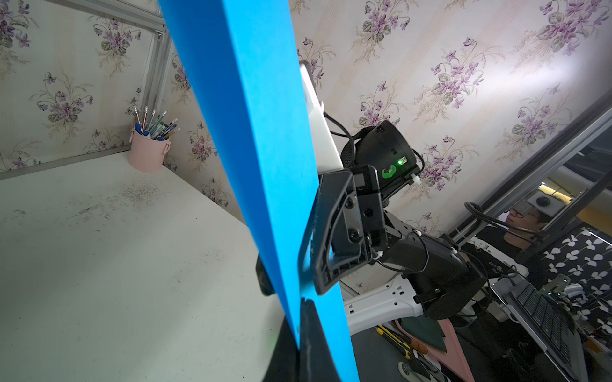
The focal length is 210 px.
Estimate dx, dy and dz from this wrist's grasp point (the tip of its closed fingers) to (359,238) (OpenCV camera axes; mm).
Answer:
(40, -17, 56)

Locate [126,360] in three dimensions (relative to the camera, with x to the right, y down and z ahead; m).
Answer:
(-0.303, 0.279, 0.370)

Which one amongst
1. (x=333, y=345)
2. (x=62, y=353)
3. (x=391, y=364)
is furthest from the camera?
(x=391, y=364)

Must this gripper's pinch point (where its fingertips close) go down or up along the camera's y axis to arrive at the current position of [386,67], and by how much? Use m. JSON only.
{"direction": "up", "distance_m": 0.344}

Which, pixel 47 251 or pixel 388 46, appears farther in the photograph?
pixel 388 46

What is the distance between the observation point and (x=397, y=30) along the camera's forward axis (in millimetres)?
528

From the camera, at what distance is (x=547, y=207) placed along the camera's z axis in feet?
1.678

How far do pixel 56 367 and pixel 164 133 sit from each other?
567 millimetres

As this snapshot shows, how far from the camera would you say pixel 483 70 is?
50.8cm

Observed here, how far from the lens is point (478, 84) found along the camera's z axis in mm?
519

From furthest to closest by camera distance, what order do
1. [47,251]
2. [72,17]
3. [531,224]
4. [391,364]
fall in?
1. [391,364]
2. [531,224]
3. [72,17]
4. [47,251]

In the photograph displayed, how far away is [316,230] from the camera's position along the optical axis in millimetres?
113

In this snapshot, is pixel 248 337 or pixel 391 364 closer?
pixel 248 337

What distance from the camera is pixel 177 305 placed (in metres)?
0.471

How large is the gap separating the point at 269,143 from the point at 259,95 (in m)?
0.014

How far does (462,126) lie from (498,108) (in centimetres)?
7.9

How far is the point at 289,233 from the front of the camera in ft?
0.280

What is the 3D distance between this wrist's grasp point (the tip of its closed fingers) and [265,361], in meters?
0.506

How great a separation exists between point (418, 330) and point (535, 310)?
416 mm

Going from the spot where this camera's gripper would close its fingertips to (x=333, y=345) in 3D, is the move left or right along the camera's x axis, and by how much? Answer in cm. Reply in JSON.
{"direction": "right", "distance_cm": 1.9}

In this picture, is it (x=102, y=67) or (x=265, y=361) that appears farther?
(x=102, y=67)

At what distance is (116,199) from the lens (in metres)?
0.574

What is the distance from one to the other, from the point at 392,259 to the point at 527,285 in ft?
2.146

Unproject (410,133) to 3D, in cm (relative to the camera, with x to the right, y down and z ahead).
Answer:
(29.7, -14.2, 59.2)

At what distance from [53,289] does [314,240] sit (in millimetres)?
551

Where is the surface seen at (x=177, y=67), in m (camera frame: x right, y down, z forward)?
(-0.403, -0.365, 0.690)

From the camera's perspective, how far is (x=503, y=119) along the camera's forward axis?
1.727 ft
